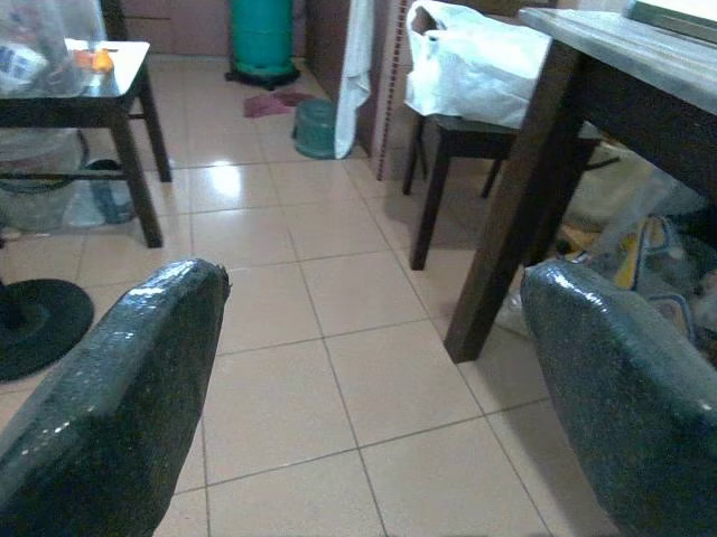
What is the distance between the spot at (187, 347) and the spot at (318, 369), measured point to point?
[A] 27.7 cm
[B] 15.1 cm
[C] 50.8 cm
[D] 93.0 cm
D
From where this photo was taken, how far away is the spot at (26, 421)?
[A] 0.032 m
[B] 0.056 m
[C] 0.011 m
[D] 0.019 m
B
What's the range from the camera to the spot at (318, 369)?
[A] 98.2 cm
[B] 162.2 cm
A
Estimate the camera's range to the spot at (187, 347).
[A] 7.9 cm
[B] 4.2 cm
A
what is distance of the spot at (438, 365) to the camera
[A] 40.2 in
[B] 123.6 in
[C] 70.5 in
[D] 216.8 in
A
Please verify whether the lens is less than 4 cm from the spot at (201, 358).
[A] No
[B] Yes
A
